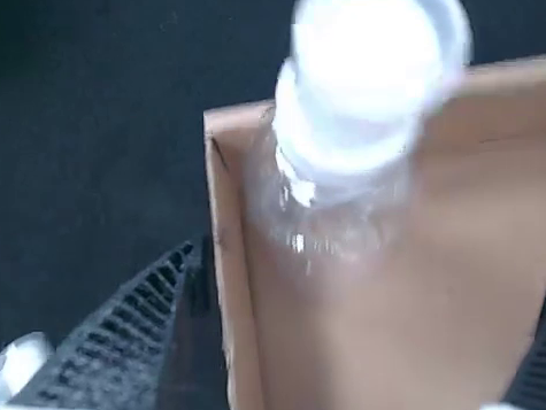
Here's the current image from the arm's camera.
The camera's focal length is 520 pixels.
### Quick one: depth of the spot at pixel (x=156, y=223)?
about 0.203 m

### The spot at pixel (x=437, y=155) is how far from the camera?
about 0.198 m

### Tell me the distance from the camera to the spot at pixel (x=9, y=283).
about 0.205 m

